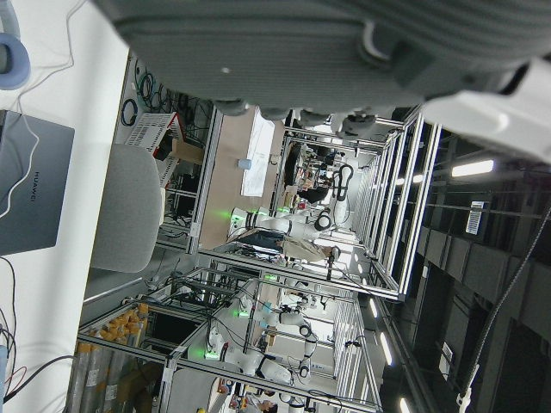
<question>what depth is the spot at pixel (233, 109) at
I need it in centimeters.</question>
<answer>16.1cm</answer>
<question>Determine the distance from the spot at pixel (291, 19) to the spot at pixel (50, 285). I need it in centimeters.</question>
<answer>109.2cm</answer>
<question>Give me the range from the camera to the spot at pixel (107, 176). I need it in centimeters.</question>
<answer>114.7cm</answer>
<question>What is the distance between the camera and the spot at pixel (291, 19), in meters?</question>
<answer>0.086m</answer>
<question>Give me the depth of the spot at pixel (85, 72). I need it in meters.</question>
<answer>0.971m</answer>
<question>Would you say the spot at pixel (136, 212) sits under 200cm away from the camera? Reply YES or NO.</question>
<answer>YES</answer>
